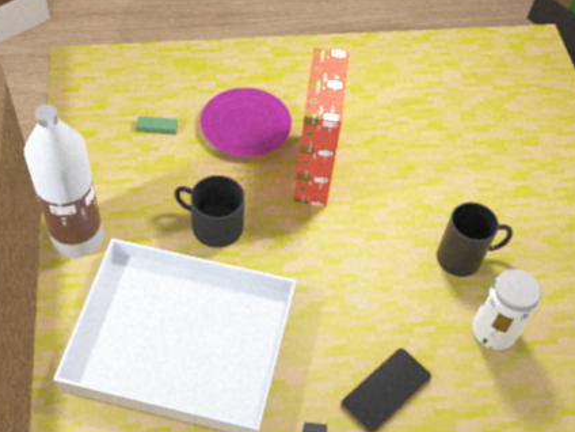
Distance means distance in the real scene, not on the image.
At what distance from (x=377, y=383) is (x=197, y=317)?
0.994 ft

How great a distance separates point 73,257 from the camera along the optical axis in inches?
53.85

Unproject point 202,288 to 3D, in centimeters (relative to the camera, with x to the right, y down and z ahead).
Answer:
(-14.0, 11.9, 134.9)

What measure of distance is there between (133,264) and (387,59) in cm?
69.0

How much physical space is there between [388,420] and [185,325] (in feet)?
1.144

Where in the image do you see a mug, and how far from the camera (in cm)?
[214, 203], 144.0 cm

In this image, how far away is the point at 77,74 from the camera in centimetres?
161.1

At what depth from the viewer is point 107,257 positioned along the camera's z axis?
1.337m

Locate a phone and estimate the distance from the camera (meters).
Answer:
(385, 390), 1.262 meters

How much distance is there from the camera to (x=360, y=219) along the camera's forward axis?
1.454 meters

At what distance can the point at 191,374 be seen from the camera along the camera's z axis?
4.137 feet

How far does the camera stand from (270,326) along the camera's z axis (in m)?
1.317

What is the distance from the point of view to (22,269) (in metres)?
1.761

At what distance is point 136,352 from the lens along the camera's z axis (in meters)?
1.275

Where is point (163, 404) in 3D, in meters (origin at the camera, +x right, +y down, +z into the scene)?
(-0.181, 0.274, 1.193)

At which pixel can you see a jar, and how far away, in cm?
(506, 309), 122.8 cm
